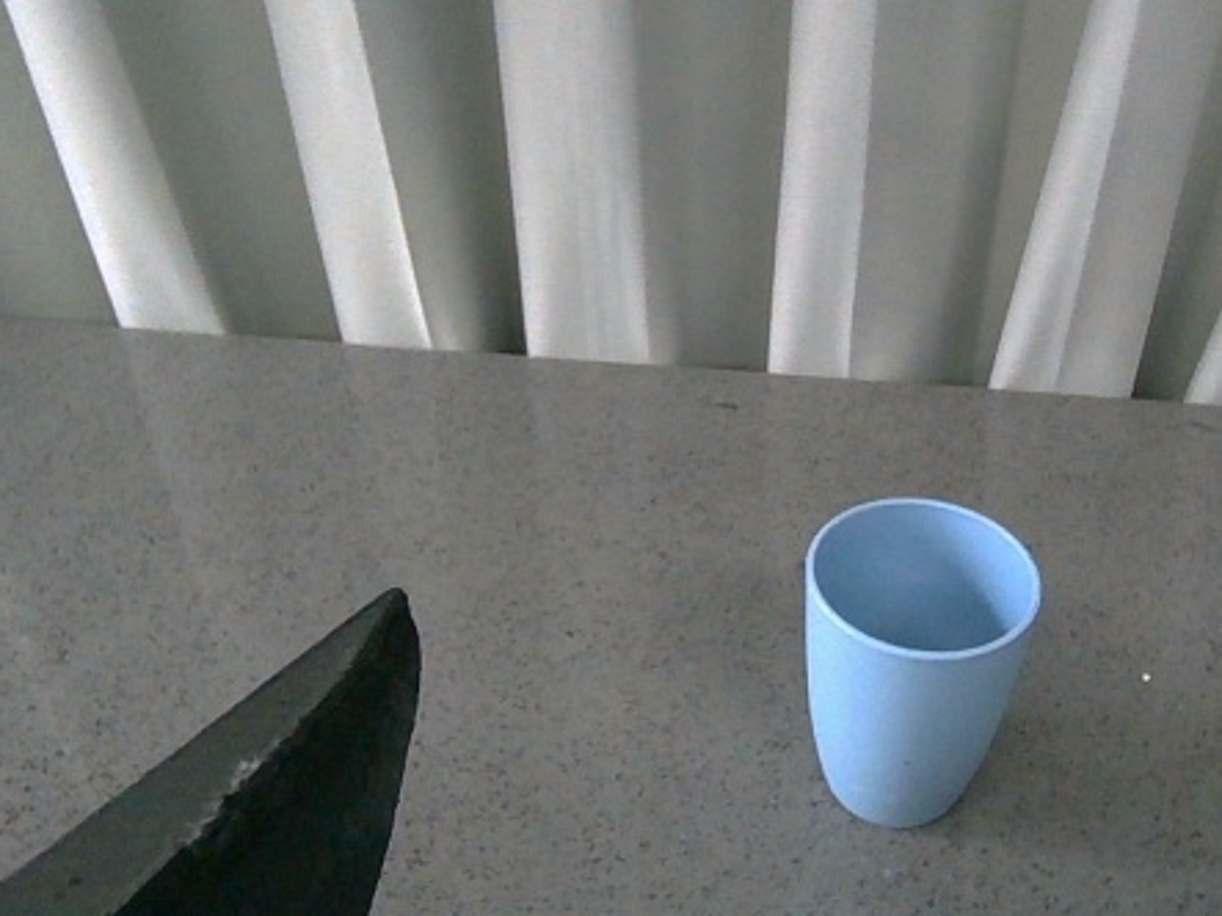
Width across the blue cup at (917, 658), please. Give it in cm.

approx. 7.1 cm

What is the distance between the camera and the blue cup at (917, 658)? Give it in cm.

approx. 33.5 cm

